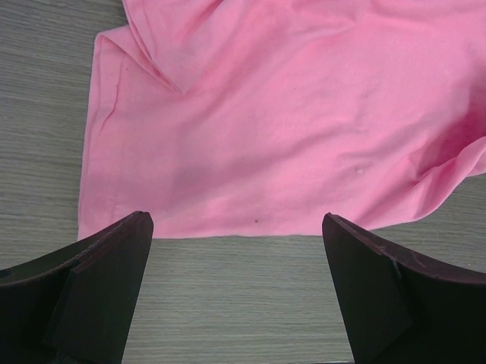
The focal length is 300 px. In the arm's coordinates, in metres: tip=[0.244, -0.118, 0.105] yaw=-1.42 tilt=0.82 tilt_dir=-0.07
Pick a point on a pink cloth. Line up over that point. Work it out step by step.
Pink cloth: at (245, 117)
Spot straight below the gripper: (212, 197)
Offset right in the image: about 0.026 m
Offset up in the image: about 0.063 m
Image right, in the arm's axes = (cos(yaw), sin(yaw)) = (cos(-1.42), sin(-1.42)) = (0.150, -0.989)
Image up, in the arm's axes = (-sin(yaw), cos(yaw)) = (0.989, 0.150)
Move = offset right * image right + offset up * image up = 0.026 * (0.150, -0.989) + 0.063 * (0.989, 0.150) = (0.066, -0.016) m
New position = tip + move = (0.244, -0.118) + (0.066, -0.016) = (0.310, -0.134) m
Length of the move = sqrt(0.066^2 + (-0.016)^2) = 0.068 m
Lined up before moving (within 0.02 m)? 0.068 >= 0.02, so no
